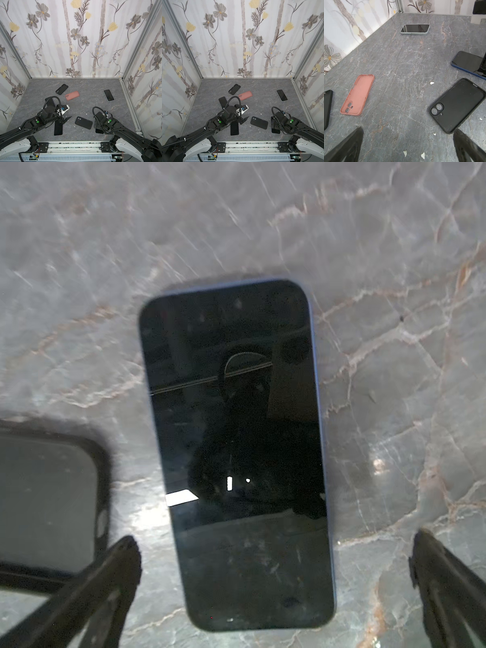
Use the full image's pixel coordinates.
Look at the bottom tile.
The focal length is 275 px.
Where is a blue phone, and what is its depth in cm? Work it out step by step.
Location: (237, 457)
Endpoints: (161, 465), (322, 450)
Span in pixels = sqrt((322 - 161)^2 + (465 - 450)^2) = 162 px
Actual span: about 7.0 cm
Depth = focal length * actual span / span in pixels = 275 * 7.0 / 162 = 11.9 cm
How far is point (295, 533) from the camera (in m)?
0.121
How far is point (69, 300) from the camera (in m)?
0.121
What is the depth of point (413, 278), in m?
0.113
